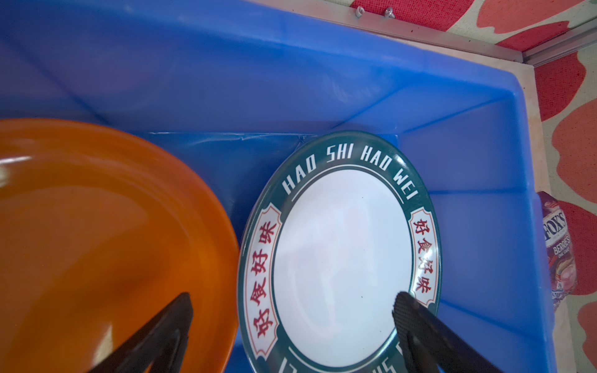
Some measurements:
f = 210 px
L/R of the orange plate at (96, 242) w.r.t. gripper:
Left.
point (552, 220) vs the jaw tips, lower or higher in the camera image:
Higher.
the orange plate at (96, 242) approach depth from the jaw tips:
2.1 centimetres.
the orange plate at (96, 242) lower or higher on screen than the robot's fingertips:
Higher.
